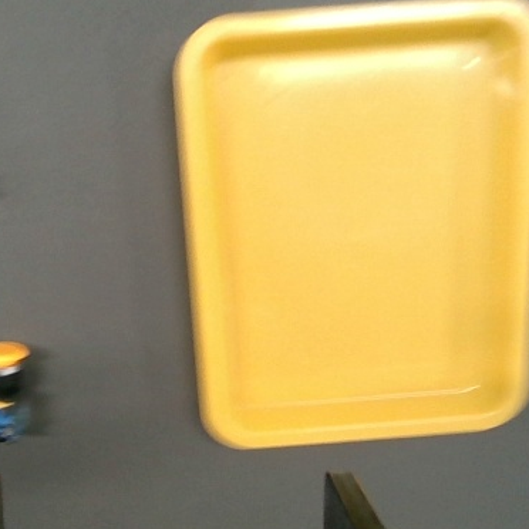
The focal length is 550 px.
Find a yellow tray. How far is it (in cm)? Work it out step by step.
Pixel: (371, 223)
Endpoints: (357, 5), (391, 438)
Span in the image = sqrt((391 - 357)**2 + (438 - 5)**2) = 434 px
True span ~ 33.6 cm
Depth = focal length * true span / span in the image = 550 * 33.6 / 434 = 42.6 cm
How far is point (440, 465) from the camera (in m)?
0.493
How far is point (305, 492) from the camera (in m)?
0.501
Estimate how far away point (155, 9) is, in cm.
41.4
